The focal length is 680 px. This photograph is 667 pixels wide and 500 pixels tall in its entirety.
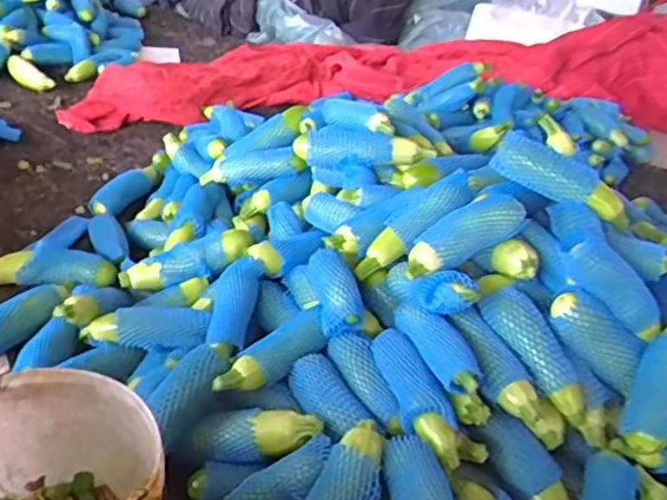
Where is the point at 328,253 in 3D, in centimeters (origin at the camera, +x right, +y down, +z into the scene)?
(-0.8, 0.5, 110.7)

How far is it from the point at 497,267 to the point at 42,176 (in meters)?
1.129

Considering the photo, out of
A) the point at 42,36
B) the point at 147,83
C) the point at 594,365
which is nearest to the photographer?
the point at 594,365

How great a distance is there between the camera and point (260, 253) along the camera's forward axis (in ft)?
3.813

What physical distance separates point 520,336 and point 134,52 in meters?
1.935

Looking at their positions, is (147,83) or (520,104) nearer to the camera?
(147,83)

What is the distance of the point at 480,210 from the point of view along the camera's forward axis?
1056 mm

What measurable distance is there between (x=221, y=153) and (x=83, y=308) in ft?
1.784

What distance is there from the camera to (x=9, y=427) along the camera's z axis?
802mm

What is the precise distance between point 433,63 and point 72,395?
2.083m

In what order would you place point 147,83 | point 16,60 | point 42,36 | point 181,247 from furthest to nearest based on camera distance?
point 42,36 > point 16,60 > point 147,83 > point 181,247

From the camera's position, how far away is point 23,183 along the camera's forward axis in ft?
5.237

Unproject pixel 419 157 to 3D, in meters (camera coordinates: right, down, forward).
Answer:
(0.167, -0.182, 1.354)

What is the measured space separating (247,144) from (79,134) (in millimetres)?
619

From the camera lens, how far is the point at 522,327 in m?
0.974

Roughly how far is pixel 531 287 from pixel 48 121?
1.441m

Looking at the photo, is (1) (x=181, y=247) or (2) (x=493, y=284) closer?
(2) (x=493, y=284)

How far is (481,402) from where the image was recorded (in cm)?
91.7

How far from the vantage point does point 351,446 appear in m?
0.836

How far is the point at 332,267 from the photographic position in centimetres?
108.6

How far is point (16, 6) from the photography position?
2423mm

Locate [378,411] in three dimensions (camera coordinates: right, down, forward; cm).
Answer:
(6.0, 21.9, 93.8)

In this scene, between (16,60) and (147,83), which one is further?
(16,60)
